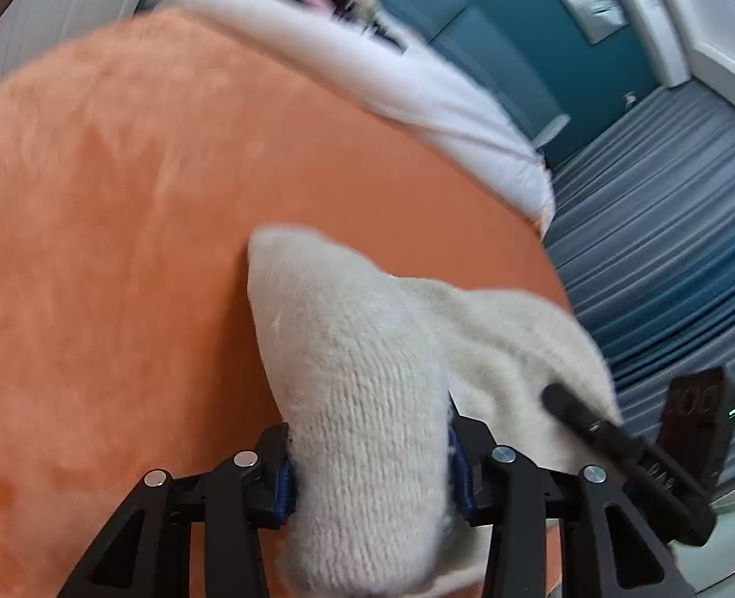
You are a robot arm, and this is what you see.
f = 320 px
What is the depth value of the spot at pixel <220, 310>?
=> It's 23.7 centimeters away.
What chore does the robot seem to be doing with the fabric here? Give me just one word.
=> Folding
Work out how far the spot at pixel <253, 399> is from the camera's viewpoint.
=> Roughly 21.9 centimeters.
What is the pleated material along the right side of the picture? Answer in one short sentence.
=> It looks like grey and blue curtains.
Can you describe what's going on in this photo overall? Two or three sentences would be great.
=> A black two-fingered gripper is holding a cream knitted fabric item above an orange, velvety surface that looks like a bed cover. White bedding lies along the far edge, with a teal wall behind it. Grey and blue curtains hang on the right.
When you look at this photo, can you tell me which of the two, the spot at pixel <194, 151> or the spot at pixel <293, 156>, is positioned farther away from the camera that took it?
=> That would be the spot at pixel <293, 156>.
I need to know which of the point at pixel <425, 86> and the orange blanket at pixel <115, 210> is farther from the camera.
=> I'd go with the point at pixel <425, 86>.
